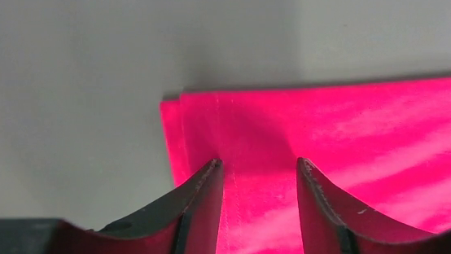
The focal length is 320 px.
Q: I need the approach-axis distance from the fingertips to the pink cloth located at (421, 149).
A: Roughly 1.6 centimetres.
Q: Give the horizontal offset in the image from the fingertips to the pink cloth.
A: Right 8.5 centimetres.
